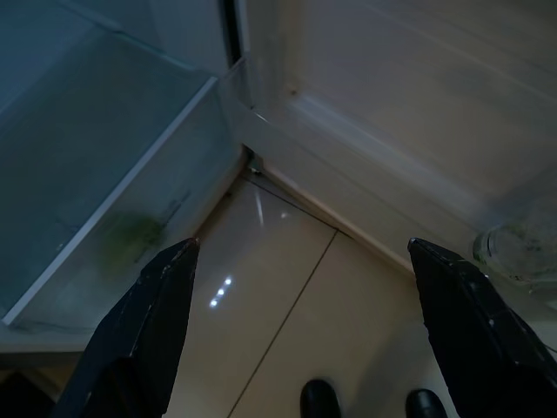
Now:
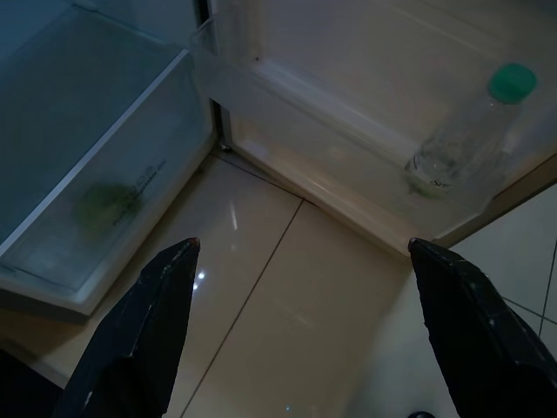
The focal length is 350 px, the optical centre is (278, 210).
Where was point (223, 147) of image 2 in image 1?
[253, 170]
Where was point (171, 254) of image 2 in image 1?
on the gripper
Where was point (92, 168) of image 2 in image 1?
[112, 214]
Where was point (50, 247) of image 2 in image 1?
[70, 295]
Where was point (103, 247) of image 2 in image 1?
[125, 282]
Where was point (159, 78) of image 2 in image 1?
[185, 112]
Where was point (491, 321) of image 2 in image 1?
on the gripper
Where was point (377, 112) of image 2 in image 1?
[433, 163]
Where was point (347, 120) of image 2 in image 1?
[397, 169]
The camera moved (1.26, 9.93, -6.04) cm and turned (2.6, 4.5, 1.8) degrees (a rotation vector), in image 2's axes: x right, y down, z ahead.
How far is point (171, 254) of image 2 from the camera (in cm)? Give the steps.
Match in image 1: it moves with the camera, so can't triangulate
Depth: about 9.3 cm
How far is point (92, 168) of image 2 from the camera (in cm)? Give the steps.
Match in image 1: (112, 214)
Lens distortion: small
Without the rotation = (112, 214) rotated by (-2.6, -4.5, -1.8) degrees = (77, 236)
Disparity in y = 236 - 168 = 68 px
Pixels from centre = 236 - 210 = 26 px
Depth = (focal length * move down - pixels from centre * move ahead) / disparity = (350 * 9.93 - 26 * (-6.04)) / 68 = (3475.5 - (-157.04)) / 68 = 3632.54 / 68 = 53.4 cm
